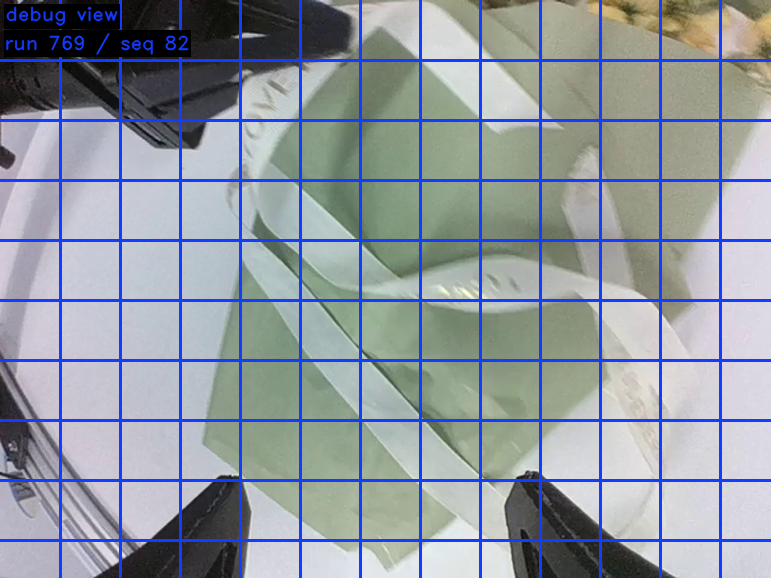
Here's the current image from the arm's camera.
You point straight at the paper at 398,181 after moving 0.009 m to the right and 0.046 m up.
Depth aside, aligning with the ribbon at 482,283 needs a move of 0.046 m to the right and 0.009 m up.
